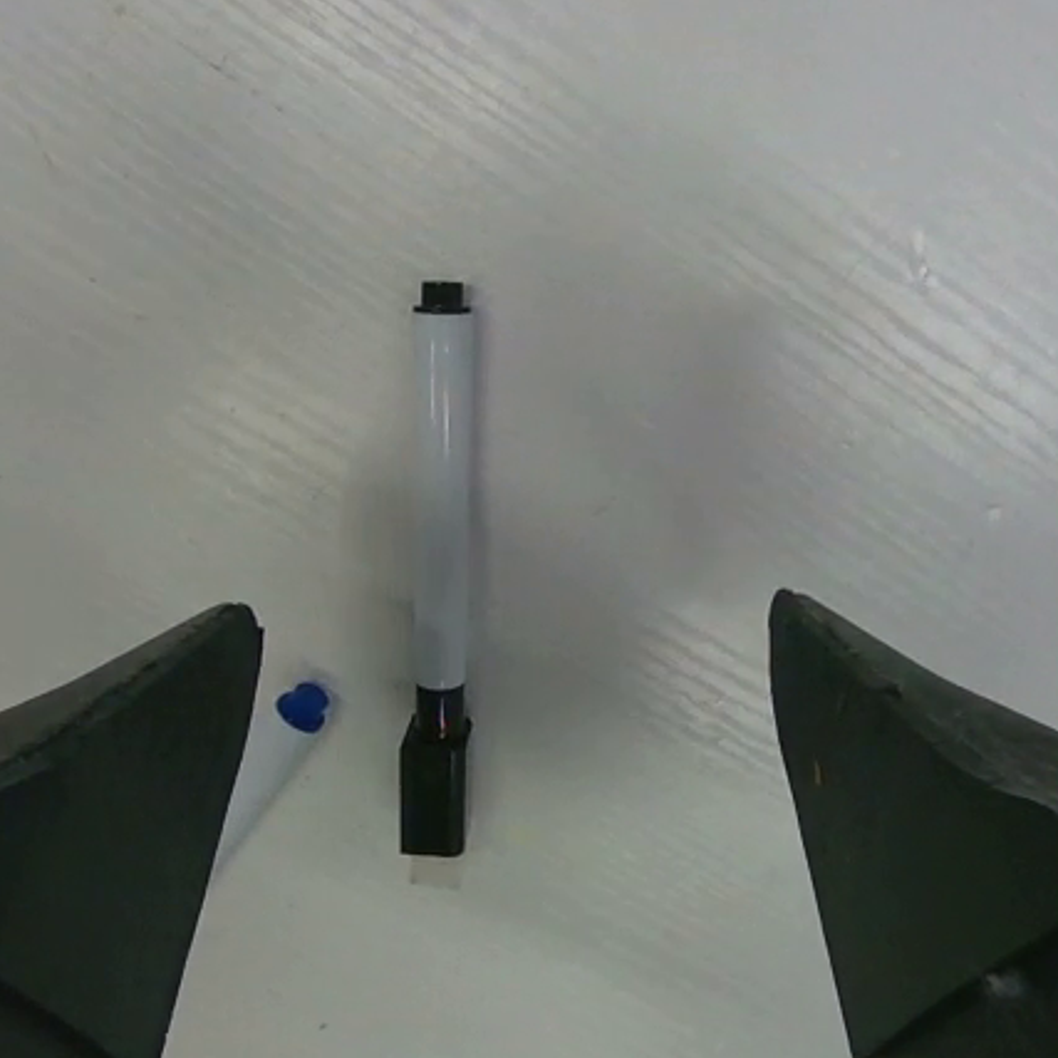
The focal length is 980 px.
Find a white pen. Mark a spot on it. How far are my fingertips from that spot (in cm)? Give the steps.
Where the fingertips would meet: pixel (510, 621), depth ≈ 14.9 cm
White pen: pixel (432, 766), depth ≈ 18.1 cm
Ahead = object depth − fingertip depth = 18.1 − 14.9 = 3.2 cm
Right of the fingertips ≈ -1.6 cm
Down from the fingertips ≈ 3.1 cm
Total distance = √(ahead² + right² + down²) = √(3.2² + (-1.6)² + 3.1²) = 4.7 cm
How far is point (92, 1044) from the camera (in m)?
0.096
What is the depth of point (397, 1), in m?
0.152
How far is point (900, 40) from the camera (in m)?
0.150
